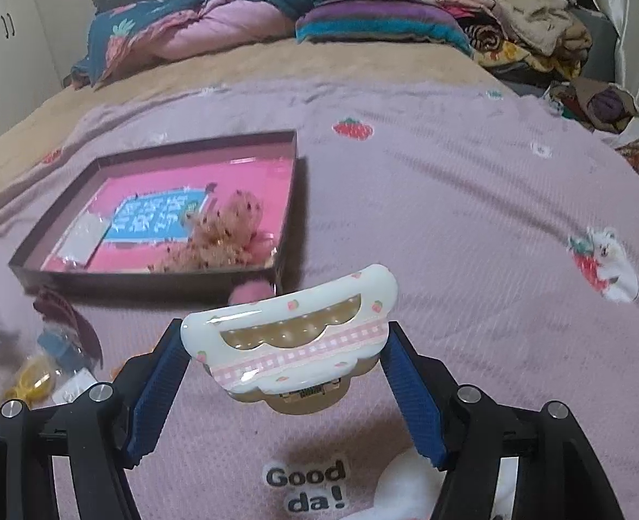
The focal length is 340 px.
Operator: distance camera pixel <479, 14>
(in cm) A rough figure will do. Spell it out.
Robot: one hundred eight centimetres
Operator: distance camera the white clip seen at <293, 325>
(in cm) A rough figure will do. Spell it out.
Robot: eleven centimetres
Operator: distance camera pixel <377, 325>
(in cm) A rough figure will do. Spell it out.
Robot: eleven centimetres
Operator: distance camera pixel <530, 455>
(in cm) A rough figure will do. Spell it out.
Robot: six centimetres
Operator: distance camera pixel <213, 348>
(in cm) A rough figure will do. Spell it out.
Robot: ten centimetres
Operator: distance camera pixel <448, 80>
(in cm) A rough figure will do. Spell it out.
Robot: sixty-three centimetres
